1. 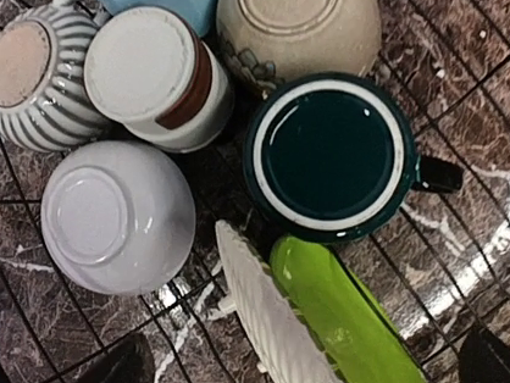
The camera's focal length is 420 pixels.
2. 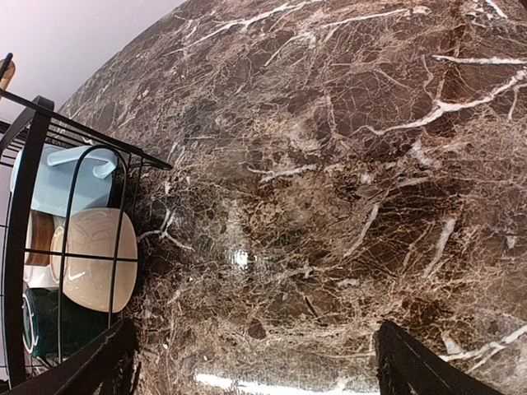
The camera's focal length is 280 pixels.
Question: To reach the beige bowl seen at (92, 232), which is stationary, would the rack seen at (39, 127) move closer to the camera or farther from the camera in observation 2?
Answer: Farther.

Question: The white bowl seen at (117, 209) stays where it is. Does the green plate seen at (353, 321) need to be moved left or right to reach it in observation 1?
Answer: Left.

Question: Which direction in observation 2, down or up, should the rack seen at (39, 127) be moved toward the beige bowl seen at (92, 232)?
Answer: Down.

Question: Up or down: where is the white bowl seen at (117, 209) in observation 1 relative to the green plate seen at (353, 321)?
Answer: Up.

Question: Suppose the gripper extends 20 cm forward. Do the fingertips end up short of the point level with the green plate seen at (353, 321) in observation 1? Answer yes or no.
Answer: No.

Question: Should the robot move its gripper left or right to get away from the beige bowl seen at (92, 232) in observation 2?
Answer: Right.

